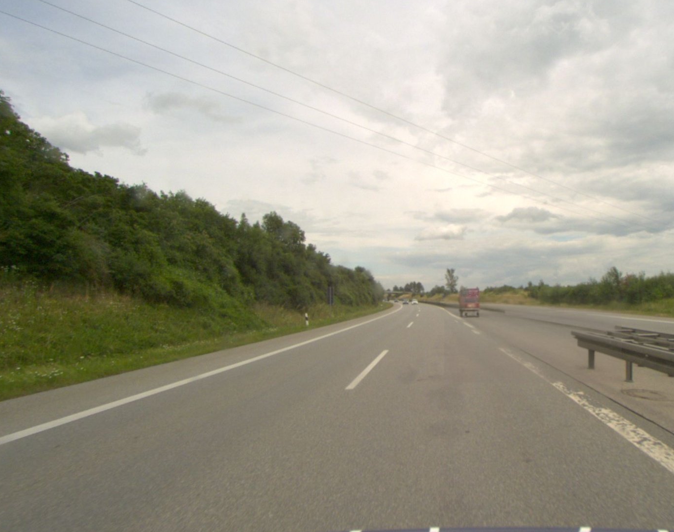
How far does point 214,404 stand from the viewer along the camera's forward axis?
8.05 metres

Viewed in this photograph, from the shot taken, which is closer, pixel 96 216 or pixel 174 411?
pixel 174 411

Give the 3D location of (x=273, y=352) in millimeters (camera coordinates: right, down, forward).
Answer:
(-1993, 3053, 16087)

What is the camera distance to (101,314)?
20.6 meters

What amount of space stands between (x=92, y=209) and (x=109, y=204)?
2.54 feet

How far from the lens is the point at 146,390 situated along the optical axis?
999cm

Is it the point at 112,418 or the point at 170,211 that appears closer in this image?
the point at 112,418

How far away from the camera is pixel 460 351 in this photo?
12.9 metres

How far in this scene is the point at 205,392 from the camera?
9347 millimetres

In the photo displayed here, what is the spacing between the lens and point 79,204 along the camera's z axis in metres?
24.7

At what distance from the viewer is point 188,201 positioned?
33.8 m

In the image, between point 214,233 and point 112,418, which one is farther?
point 214,233

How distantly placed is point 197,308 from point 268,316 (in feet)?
29.4

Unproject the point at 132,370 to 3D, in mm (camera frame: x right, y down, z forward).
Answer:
(-5034, 2767, 12780)

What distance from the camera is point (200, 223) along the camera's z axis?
1262 inches

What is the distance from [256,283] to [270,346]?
18.1 metres

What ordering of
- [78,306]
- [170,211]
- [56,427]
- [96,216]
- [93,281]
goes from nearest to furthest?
1. [56,427]
2. [78,306]
3. [93,281]
4. [96,216]
5. [170,211]

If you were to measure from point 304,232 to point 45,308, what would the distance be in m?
37.4

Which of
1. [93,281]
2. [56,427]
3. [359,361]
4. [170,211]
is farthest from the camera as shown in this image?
[170,211]

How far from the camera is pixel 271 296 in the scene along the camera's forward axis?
3910cm

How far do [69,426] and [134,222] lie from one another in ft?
67.2

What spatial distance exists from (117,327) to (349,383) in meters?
13.8

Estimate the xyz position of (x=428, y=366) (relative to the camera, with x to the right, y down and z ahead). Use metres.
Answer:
(2.29, 2.47, 10.54)
